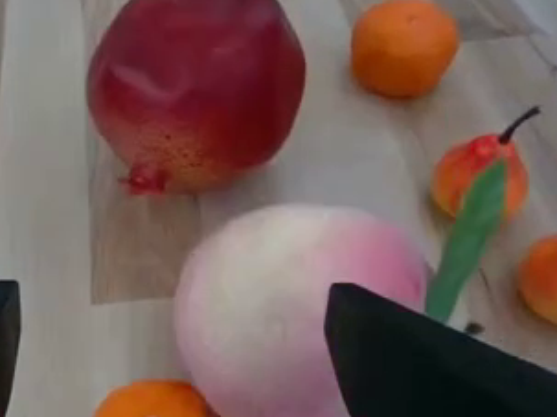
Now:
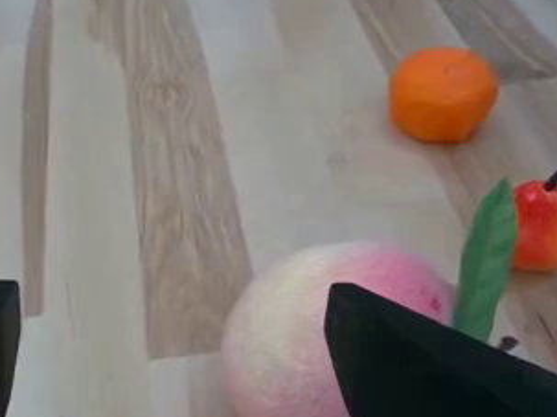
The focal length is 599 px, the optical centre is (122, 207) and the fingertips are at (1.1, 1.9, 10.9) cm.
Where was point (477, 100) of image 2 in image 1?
[436, 55]
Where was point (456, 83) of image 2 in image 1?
[418, 37]
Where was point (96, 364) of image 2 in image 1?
[38, 307]
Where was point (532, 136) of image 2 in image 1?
[487, 94]
